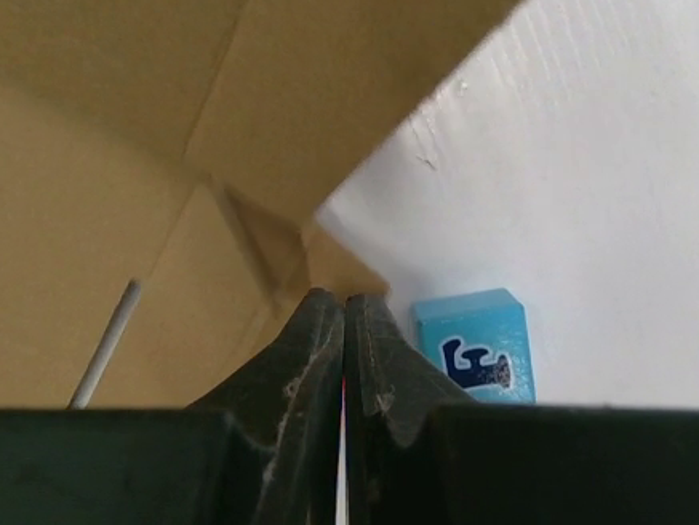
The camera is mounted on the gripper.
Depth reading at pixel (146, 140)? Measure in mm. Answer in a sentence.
Pixel (146, 140) appears at a camera distance of 154 mm.
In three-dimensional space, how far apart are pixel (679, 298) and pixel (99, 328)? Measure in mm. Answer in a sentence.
Pixel (679, 298) and pixel (99, 328) sit about 167 mm from each other.
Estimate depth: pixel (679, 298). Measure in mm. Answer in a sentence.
The depth at pixel (679, 298) is 186 mm.
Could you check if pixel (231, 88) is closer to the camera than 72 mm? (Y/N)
N
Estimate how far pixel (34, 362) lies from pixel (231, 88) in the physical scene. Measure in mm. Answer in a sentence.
Measured point to point, pixel (231, 88) and pixel (34, 362) are 108 mm apart.
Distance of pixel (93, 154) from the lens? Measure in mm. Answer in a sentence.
Pixel (93, 154) has a depth from the camera of 159 mm.
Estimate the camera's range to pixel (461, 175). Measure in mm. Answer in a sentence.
Looking through the camera, pixel (461, 175) is about 178 mm away.
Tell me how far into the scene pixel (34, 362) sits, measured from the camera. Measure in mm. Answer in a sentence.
The depth of pixel (34, 362) is 176 mm.
